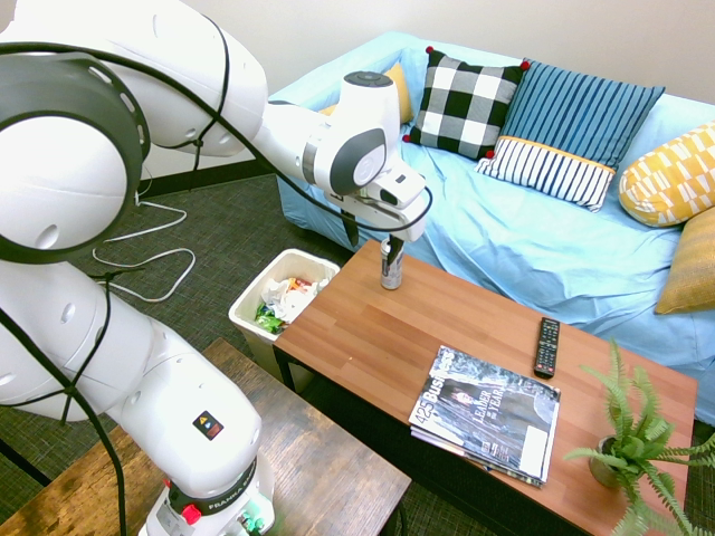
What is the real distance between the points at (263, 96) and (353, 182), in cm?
22.4
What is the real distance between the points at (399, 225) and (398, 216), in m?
0.016
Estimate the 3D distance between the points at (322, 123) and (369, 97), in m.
0.070
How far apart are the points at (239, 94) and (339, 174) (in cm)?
22.0
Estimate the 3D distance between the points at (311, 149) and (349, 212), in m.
0.251
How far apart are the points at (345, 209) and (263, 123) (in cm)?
43.6
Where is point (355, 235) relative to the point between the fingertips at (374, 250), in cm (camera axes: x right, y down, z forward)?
-3.7, -3.0, -0.6
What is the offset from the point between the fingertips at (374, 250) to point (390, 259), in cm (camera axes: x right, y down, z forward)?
2.8, 1.8, -3.6
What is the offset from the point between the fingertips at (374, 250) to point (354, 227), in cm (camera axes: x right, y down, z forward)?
-3.9, -4.4, -2.3
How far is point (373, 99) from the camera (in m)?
0.582
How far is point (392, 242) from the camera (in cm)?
79.0
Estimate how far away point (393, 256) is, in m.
0.819
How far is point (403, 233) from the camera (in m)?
0.741
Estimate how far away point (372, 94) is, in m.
0.579
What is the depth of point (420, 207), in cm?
70.7
